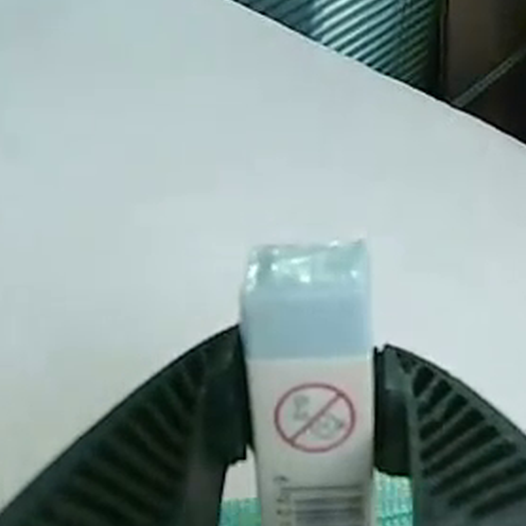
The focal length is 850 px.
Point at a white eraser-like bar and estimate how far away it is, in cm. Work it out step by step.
Position in the image: (305, 301)
Endpoints: (256, 458), (371, 452)
Size in pixels = sqrt((371 - 256)^2 + (458 - 452)^2) = 115 px
Real size: about 1.8 cm
Depth = focal length * real size / size in pixels = 850 * 1.8 / 115 = 13.3 cm
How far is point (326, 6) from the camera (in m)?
1.152
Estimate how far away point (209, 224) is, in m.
0.489
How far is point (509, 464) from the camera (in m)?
0.105
